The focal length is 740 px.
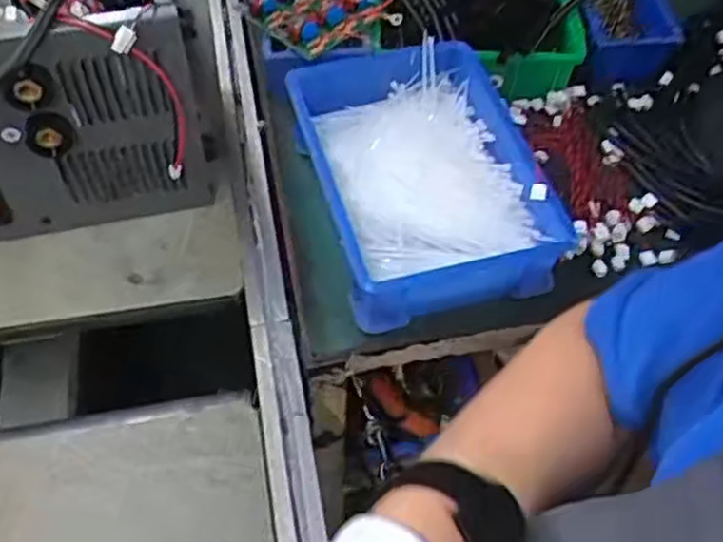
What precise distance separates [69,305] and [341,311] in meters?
0.266

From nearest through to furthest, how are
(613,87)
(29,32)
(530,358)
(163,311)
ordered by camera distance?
(530,358) → (29,32) → (163,311) → (613,87)

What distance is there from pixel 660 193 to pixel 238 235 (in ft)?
1.473

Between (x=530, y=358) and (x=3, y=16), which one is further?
(x=3, y=16)

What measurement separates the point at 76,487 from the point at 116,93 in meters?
0.346

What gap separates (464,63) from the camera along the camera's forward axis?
79.5cm

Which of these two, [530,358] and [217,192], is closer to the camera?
[530,358]

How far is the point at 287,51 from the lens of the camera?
79.3 centimetres

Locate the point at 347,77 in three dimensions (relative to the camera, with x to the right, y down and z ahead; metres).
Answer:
(-0.015, -0.207, 0.793)

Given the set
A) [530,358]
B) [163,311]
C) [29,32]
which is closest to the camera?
[530,358]

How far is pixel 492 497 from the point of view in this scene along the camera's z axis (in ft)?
1.124

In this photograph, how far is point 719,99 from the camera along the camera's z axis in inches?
35.07

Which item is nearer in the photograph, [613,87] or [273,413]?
[273,413]

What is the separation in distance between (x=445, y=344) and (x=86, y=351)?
0.456 m

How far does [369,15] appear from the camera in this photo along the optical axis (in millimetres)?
801

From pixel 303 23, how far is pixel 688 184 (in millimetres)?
440

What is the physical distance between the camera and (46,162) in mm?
704

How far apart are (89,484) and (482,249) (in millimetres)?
407

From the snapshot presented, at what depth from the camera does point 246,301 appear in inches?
29.04

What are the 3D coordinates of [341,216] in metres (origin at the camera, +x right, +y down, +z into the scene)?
(-0.020, -0.054, 0.728)

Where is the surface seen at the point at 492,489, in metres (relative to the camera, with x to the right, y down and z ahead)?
(0.061, 0.102, 0.345)

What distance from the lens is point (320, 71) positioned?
2.580ft

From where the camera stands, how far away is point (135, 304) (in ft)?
2.399
